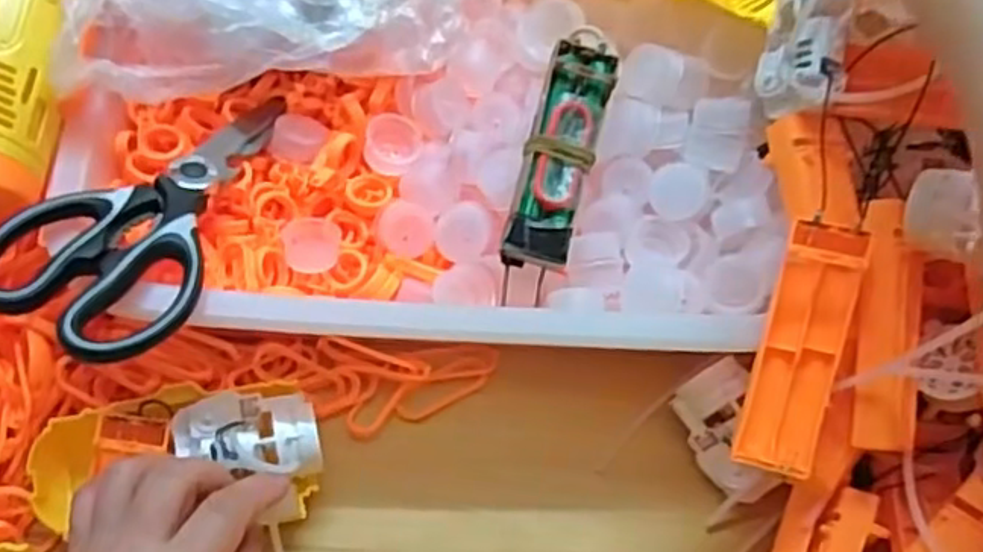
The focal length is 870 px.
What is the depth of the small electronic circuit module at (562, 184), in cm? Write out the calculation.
Edges: (581, 29), (505, 304)
Real size ≈ 13.9 cm
Size in the image = √((581 − 505)² + (304 − 29)²) = 285 px
Depth = focal length × real size / size in the image = 870 × 13.9 / 285 = 42.4 cm
